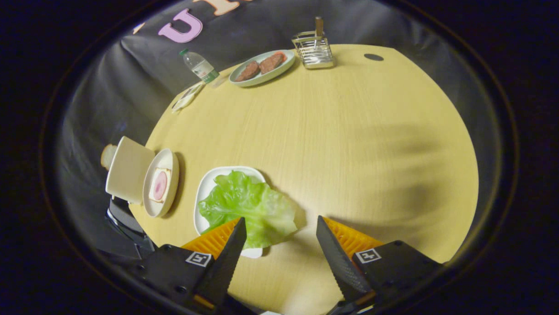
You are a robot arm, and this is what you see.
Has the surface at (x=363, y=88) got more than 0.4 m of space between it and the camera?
no

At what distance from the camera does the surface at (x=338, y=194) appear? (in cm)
Depth: 16.9 cm.

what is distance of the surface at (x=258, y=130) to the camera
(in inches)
It's about 10.6 in away.

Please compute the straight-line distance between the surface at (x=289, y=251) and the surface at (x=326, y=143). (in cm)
Roughly 17.6 cm in a straight line.

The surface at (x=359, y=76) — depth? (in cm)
Roughly 25.8 cm from the viewpoint.

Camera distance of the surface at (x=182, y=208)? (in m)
Depth: 0.259 m.

